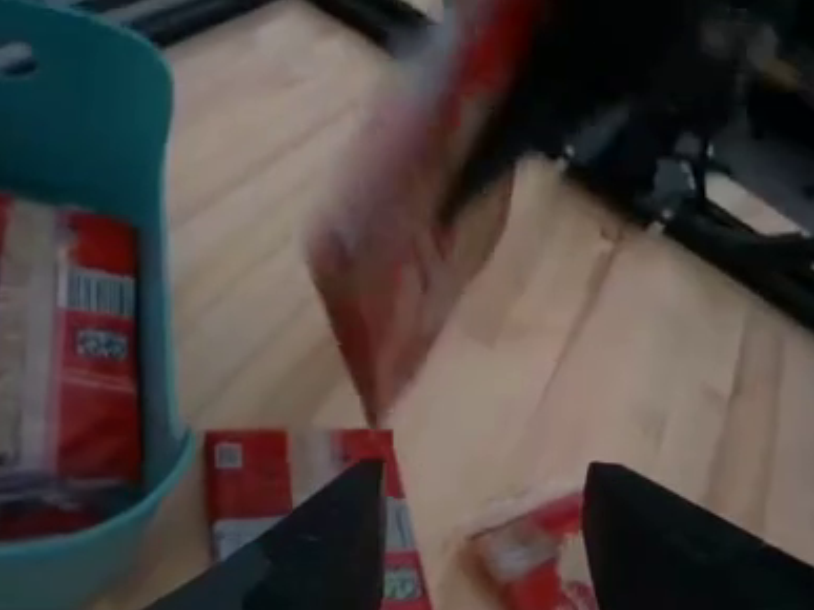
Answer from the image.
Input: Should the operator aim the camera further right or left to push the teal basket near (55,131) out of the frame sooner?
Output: Right.
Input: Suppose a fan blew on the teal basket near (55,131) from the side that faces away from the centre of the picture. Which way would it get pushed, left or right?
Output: Right.
